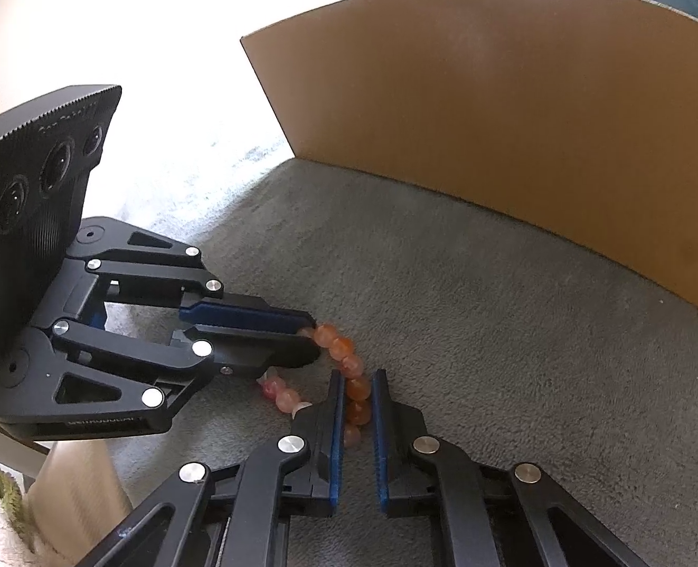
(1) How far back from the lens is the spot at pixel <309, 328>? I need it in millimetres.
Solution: Approximately 122 mm.
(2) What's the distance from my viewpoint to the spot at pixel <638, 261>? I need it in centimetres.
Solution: I'd say 8.6 cm.
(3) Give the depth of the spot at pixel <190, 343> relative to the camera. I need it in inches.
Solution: The spot at pixel <190, 343> sits about 4.0 in away.
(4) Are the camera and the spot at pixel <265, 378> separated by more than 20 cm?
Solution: no
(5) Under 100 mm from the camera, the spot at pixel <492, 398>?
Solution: yes
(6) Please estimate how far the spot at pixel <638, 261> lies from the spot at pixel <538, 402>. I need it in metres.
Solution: Roughly 0.070 m in a straight line.
